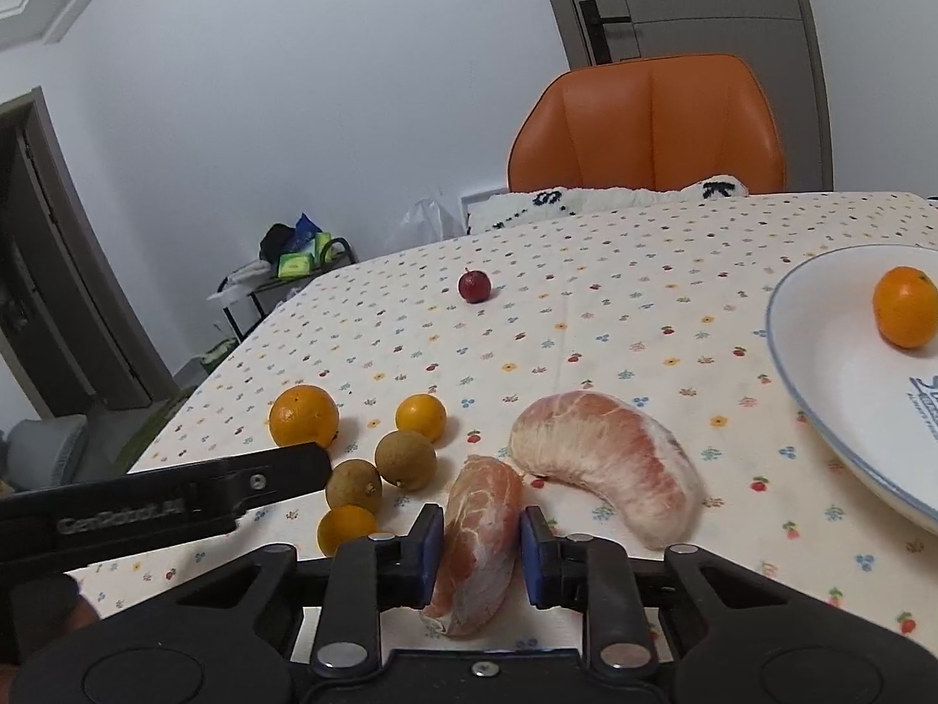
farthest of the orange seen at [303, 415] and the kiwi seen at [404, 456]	the orange
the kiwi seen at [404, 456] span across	2.7 centimetres
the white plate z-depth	18.4 centimetres
